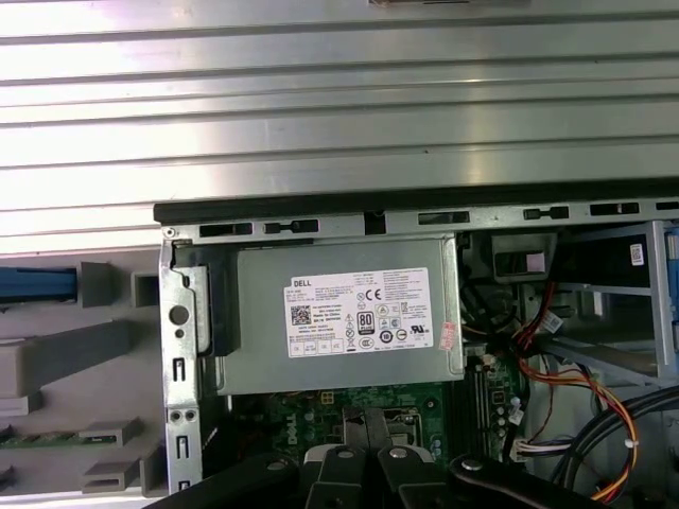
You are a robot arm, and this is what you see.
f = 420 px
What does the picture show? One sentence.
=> A robot gripper is positioned over an open Dell desktop computer, with its labelled metal power supply, green circuit board and bundles of cables visible beside a ridged metal surface.
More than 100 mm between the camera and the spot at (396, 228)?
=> yes
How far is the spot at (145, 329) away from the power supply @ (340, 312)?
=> 229 mm
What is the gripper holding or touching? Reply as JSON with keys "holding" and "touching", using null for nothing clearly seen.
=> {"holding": null, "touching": null}
